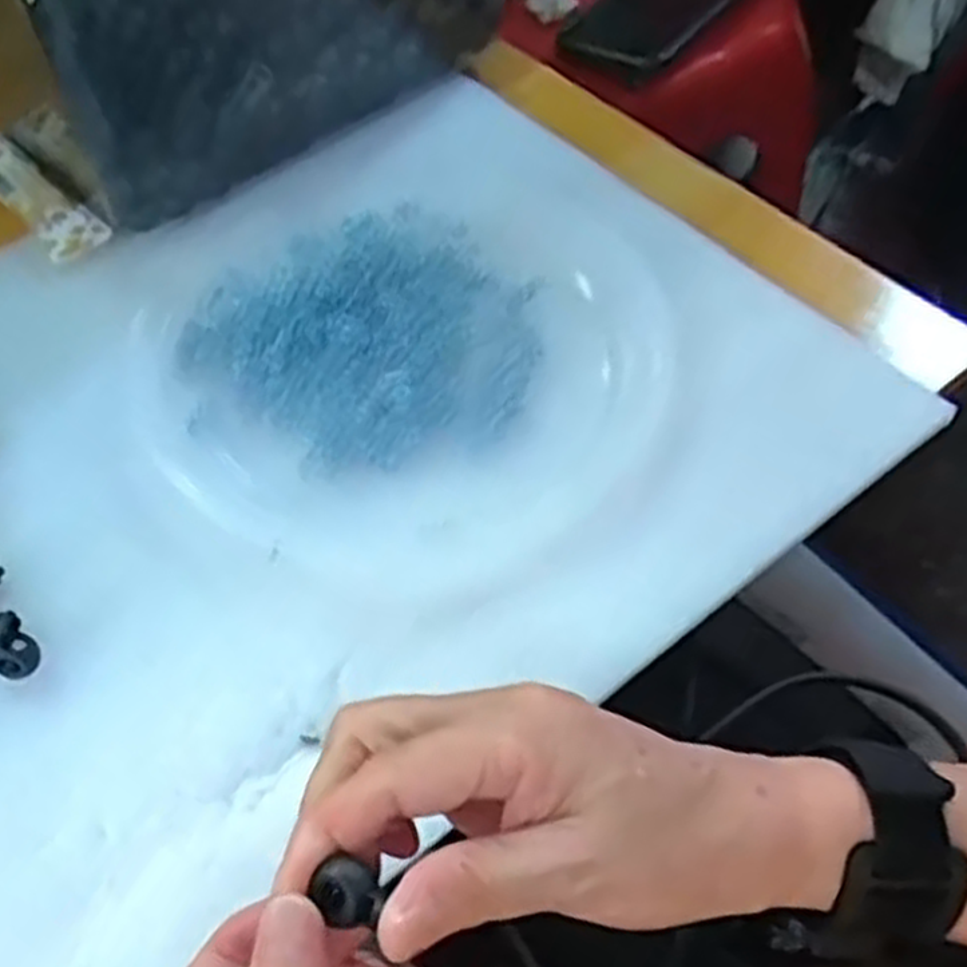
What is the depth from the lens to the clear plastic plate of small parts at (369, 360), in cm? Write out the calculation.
Opposite edges: (132, 360), (680, 360)
Actual span parallel to the image plane ≈ 26.3 cm
Apparent span = 680 - 132 = 548 px
Focal length ≈ 1050 px
Depth = focal length · actual span / apparent span = 1050 · 26.3 / 548 = 50.4 cm
